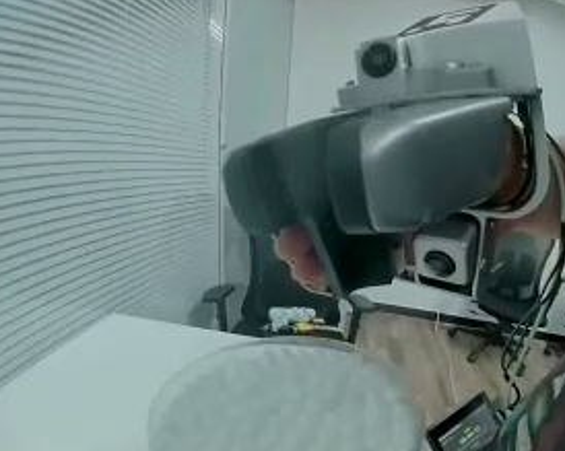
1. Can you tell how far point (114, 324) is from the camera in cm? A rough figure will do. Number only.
62
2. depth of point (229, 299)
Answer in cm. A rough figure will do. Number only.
138
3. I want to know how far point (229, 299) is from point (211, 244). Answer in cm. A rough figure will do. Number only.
29
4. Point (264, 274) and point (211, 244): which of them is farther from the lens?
point (264, 274)
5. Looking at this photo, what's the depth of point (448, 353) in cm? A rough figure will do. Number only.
190
